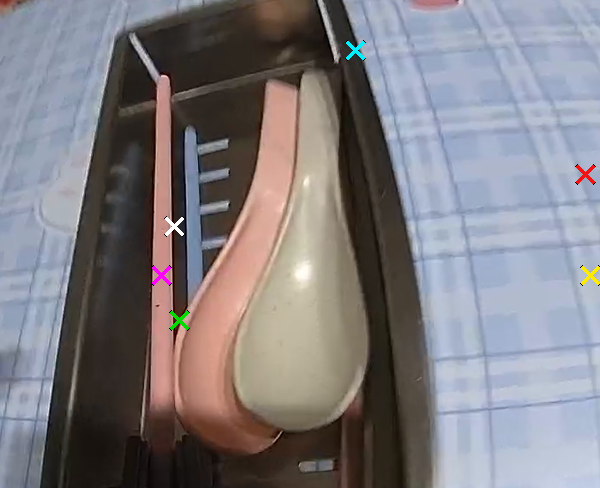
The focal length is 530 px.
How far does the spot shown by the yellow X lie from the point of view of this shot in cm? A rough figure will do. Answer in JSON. {"value_cm": 16}
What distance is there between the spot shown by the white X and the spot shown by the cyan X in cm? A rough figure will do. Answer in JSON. {"value_cm": 9}
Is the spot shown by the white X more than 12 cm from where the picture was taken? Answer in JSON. {"value": true}
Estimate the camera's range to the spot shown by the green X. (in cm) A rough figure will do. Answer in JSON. {"value_cm": 15}
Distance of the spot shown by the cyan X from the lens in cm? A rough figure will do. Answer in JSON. {"value_cm": 17}
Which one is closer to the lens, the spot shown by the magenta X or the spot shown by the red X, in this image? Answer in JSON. {"value": "spot shown by the magenta X"}
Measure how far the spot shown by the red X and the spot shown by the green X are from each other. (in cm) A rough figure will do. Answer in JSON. {"value_cm": 15}
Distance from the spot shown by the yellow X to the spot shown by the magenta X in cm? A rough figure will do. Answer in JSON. {"value_cm": 14}
